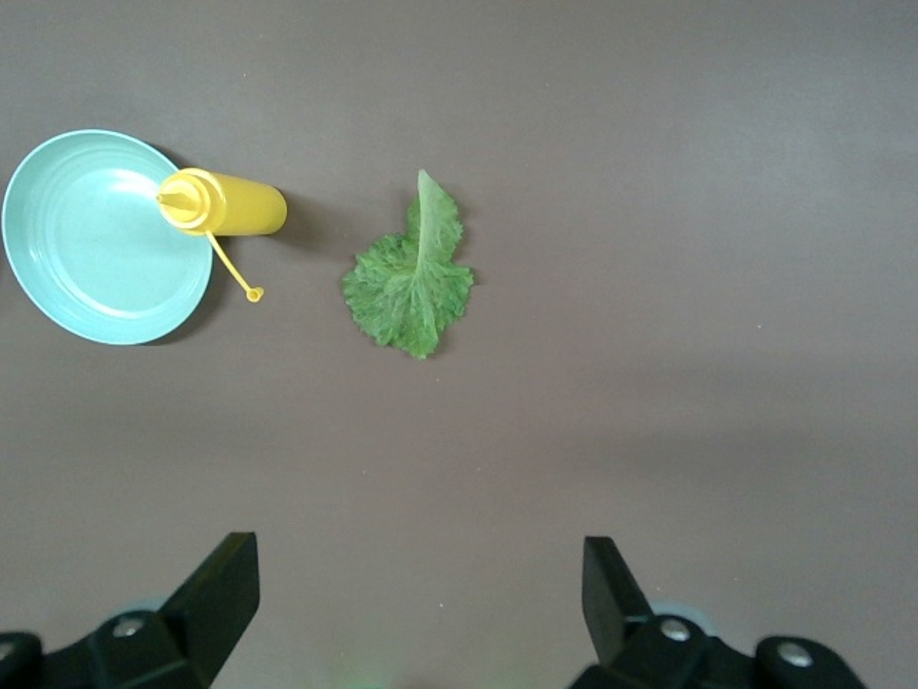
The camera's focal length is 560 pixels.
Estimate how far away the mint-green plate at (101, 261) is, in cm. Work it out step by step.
Actual size ≈ 19.9 cm
Edge pixels: (59, 137), (147, 341)
Apparent size = √((147 − 59)² + (341 − 137)²) = 222 px
Distance = focal length × actual size / apparent size = 560 × 19.9 / 222 = 50.2 cm
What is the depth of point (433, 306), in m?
0.539
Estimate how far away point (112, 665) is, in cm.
9.5
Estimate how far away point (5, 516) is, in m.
0.613
